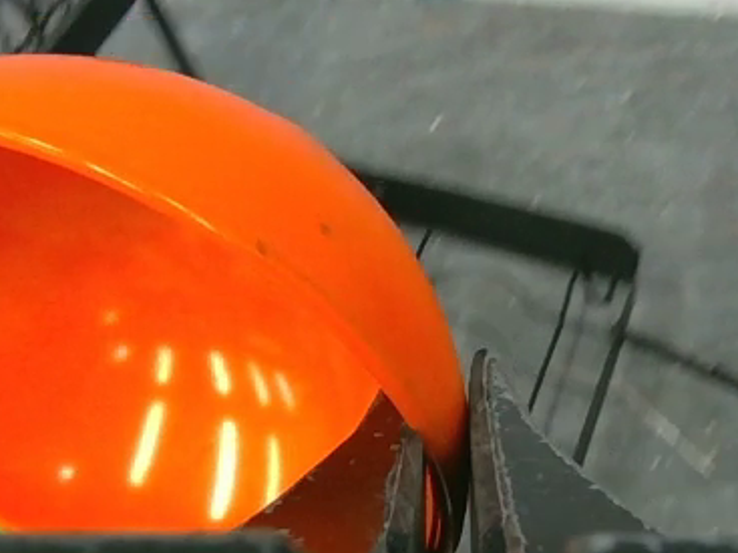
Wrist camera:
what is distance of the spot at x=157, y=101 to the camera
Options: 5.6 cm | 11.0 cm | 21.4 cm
11.0 cm

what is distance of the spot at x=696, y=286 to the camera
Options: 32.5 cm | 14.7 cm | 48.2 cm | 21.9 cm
48.2 cm

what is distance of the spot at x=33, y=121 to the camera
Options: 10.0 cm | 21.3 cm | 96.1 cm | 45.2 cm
10.0 cm

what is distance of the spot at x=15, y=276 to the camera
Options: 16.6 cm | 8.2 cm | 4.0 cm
16.6 cm

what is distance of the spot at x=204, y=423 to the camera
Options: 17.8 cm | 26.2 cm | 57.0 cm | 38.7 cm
17.8 cm

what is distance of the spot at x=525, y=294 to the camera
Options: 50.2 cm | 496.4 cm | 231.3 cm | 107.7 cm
50.2 cm

